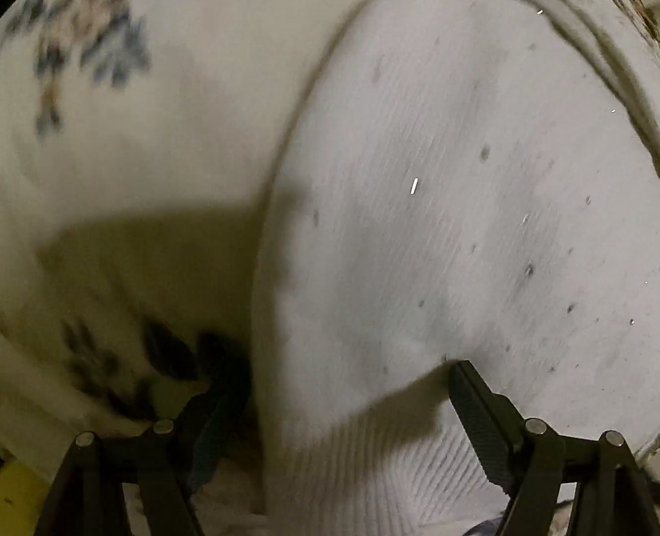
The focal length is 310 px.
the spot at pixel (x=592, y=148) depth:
3.8 in
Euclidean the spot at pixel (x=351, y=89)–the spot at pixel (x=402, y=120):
0.7 in
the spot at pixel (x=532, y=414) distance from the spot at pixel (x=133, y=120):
7.8 in
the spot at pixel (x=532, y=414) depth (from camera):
4.1 in
